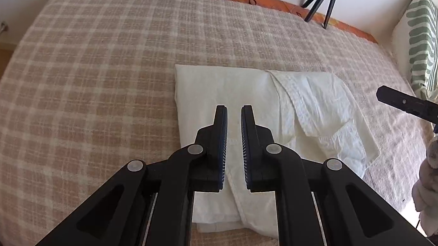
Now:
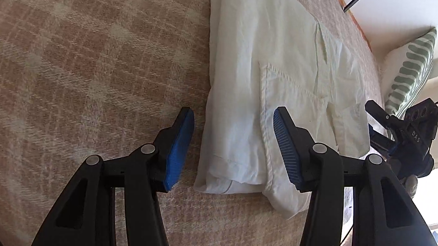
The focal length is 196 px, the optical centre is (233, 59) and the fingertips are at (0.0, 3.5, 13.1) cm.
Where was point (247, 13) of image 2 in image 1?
[194, 109]
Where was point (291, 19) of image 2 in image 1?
[242, 89]
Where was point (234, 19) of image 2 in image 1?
[184, 121]
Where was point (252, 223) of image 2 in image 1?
out of view
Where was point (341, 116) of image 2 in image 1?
[330, 142]
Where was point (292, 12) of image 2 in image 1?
[240, 82]
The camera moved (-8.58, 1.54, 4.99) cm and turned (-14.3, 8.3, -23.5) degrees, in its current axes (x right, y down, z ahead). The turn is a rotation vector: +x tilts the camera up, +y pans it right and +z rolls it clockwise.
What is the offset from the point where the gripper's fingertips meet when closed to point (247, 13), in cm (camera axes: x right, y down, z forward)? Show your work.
Match in image 1: (194, 109)
Lens distortion: small
Corrected for the turn = (194, 109) rotated by (14.3, -8.3, 23.5) degrees = (158, 36)
Shift in x = 158 - 247 = -89 px
Pixels from centre = 158 - 233 = -75 px
Depth = (focal length · move right - pixels from centre · move ahead) / shift = (196 · (-8.58) - (-75) · 4.99) / (-89) = (-1681.68 - (-374.25)) / (-89) = -1307.43 / (-89) = 14.7 cm
Right of the camera = (x - centre x) · depth / focal length = (247 - 233) · 14.7 / 196 = 1.0 cm
Down from the camera = (y - centre y) · depth / focal length = (13 - 59) · 14.7 / 196 = -3.4 cm
From the fingertips = (right, down, depth) - fingertips = (1.0, -3.4, 14.7) - (0.0, 3.5, 13.1) = (1.0, -6.9, 1.6) cm
Between the fingers? no
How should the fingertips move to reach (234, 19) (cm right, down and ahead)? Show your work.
Match in image 1: (184, 121)
Lens distortion: small
Corrected for the turn = (184, 121) rotated by (14.3, -8.3, 23.5) degrees = (144, 43)
Shift in x = 144 - 234 = -90 px
Pixels from centre = 144 - 233 = -89 px
Depth = (focal length · move right - pixels from centre · move ahead) / shift = (196 · (-8.58) - (-89) · 4.99) / (-90) = (-1681.68 - (-444.11)) / (-90) = -1237.57 / (-90) = 13.8 cm
Right of the camera = (x - centre x) · depth / focal length = (234 - 233) · 13.8 / 196 = 0.1 cm
Down from the camera = (y - centre y) · depth / focal length = (19 - 59) · 13.8 / 196 = -2.8 cm
From the fingertips = (right, down, depth) - fingertips = (0.1, -2.8, 13.8) - (0.0, 3.5, 13.1) = (0.1, -6.3, 0.7) cm
Between the fingers? no
